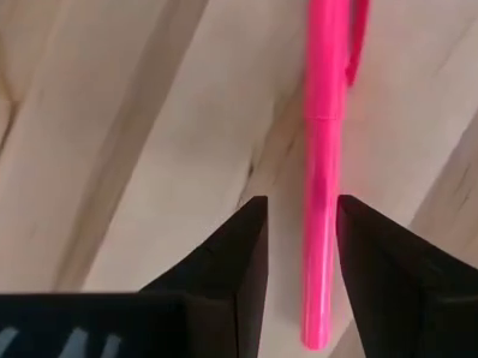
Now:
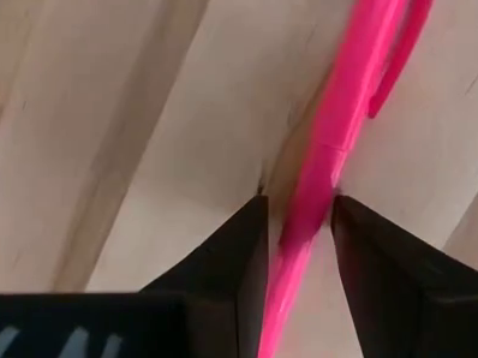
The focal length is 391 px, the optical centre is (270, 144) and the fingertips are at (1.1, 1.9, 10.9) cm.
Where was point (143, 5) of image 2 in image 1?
[150, 6]
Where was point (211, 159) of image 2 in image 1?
[208, 144]
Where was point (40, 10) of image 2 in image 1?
[59, 9]
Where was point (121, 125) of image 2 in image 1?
[128, 114]
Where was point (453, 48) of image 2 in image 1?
[416, 44]
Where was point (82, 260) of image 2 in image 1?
[91, 236]
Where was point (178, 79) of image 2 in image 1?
[179, 73]
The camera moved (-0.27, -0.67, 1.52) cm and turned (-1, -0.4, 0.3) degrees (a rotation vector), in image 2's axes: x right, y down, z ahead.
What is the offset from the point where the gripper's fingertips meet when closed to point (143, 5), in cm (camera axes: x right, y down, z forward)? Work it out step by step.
Same point in image 1: (150, 6)
Lens distortion: small
Without the rotation = (150, 6) rotated by (1, 0.4, -0.3) degrees = (151, -1)
Disparity in x = 151 - 143 = 8 px, too small to triangulate
Estimated depth ≈ 10.6 cm
Right of the camera = (x - centre x) * depth / focal length = (143 - 270) * 10.6 / 391 = -3.4 cm
Down from the camera = (y - centre y) * depth / focal length = (5 - 144) * 10.6 / 391 = -3.8 cm
From the fingertips = (right, down, depth) - fingertips = (-3.4, -3.8, 10.6) - (1.1, 1.9, 10.9) = (-4.5, -5.7, -0.3) cm
Between the fingers? no
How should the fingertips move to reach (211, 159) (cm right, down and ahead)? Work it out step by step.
Same point in image 1: (208, 144)
Lens distortion: small
Without the rotation = (208, 144) rotated by (1, 0.4, -0.3) degrees = (211, 137)
Disparity in y = 137 - 159 = -22 px
Pixels from centre = 137 - 144 = -7 px
Depth = (focal length * move down - pixels from centre * move ahead) / disparity = (391 * (-0.67) - (-7) * 1.52) / (-22) = (-261.97 - (-10.64)) / (-22) = -251.33 / (-22) = 11.4 cm
Right of the camera = (x - centre x) * depth / focal length = (211 - 270) * 11.4 / 391 = -1.7 cm
Down from the camera = (y - centre y) * depth / focal length = (159 - 144) * 11.4 / 391 = 0.4 cm
From the fingertips = (right, down, depth) - fingertips = (-1.7, 0.4, 11.4) - (1.1, 1.9, 10.9) = (-2.8, -1.5, 0.5) cm
Between the fingers? maybe
